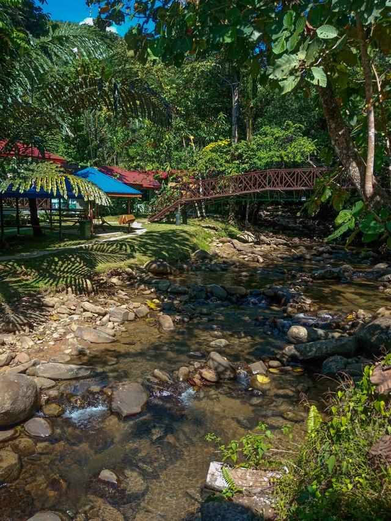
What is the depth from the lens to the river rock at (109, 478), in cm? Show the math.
Edges: (99, 474), (118, 479)
True size across the view ≈ 19.9 cm
Apparent size = √((118 − 99)² + (479 − 474)²) = 20 px
Focal length ≈ 360 px
Distance = focal length × true size / apparent size = 360 × 19.9 / 20 = 358.2 cm
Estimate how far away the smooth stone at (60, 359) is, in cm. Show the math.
Edges: (49, 359), (70, 359)
True size across the view ≈ 35.2 cm
Apparent size = 70 − 49 = 21 px
Distance = focal length × true size / apparent size = 360 × 35.2 / 21 = 603.4 cm
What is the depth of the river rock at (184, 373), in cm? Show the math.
Edges: (183, 366), (183, 381)
True size across the view ≈ 24.2 cm
Apparent size = 381 − 366 = 15 px
Distance = focal length × true size / apparent size = 360 × 24.2 / 15 = 580.8 cm
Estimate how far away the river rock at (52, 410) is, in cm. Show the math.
Edges: (41, 409), (63, 409)
True size across the view ≈ 28.0 cm
Apparent size = 63 − 41 = 22 px
Distance = focal length × true size / apparent size = 360 × 28.0 / 22 = 458.2 cm
